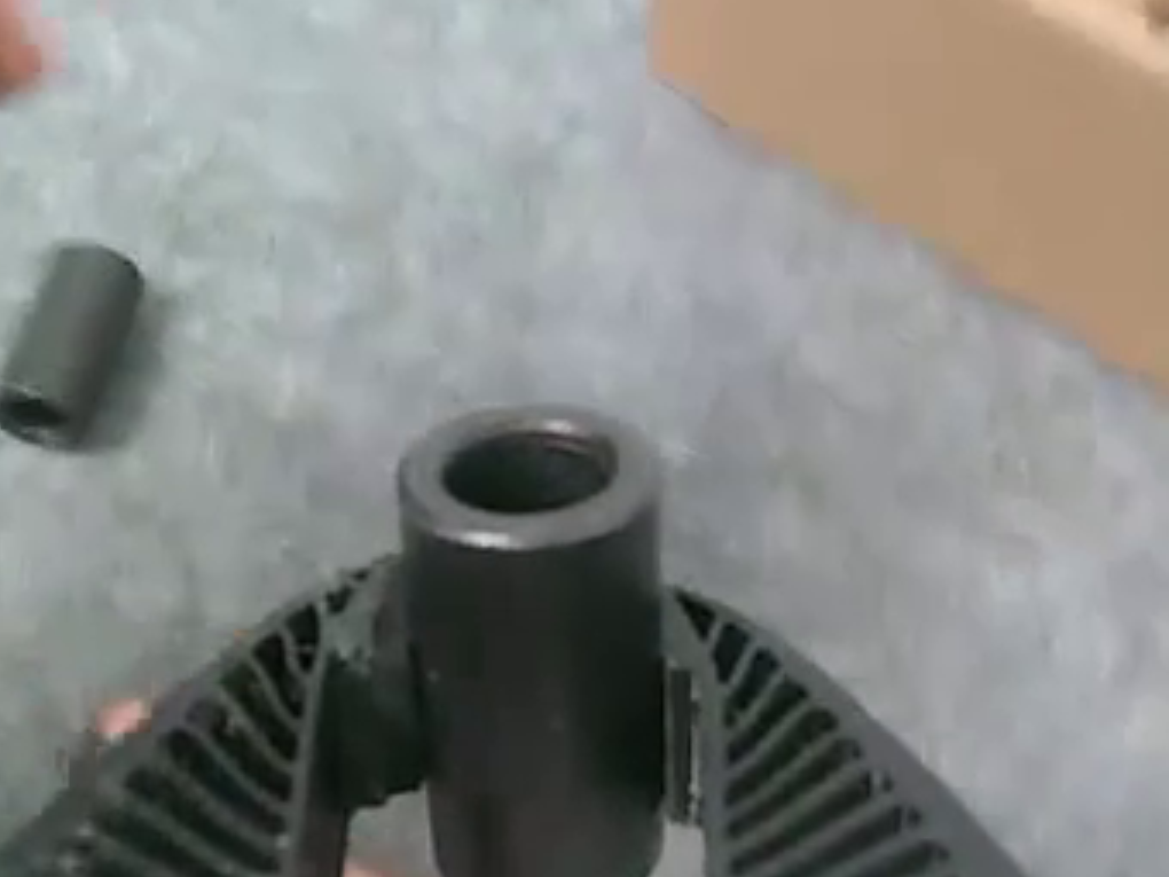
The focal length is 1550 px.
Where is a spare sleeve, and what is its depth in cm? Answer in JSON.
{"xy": [67, 345], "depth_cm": 26.6}
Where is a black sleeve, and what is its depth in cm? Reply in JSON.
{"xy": [527, 558], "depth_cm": 11.1}
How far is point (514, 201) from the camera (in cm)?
31.4
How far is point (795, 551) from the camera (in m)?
0.270
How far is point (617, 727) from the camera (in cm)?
12.2
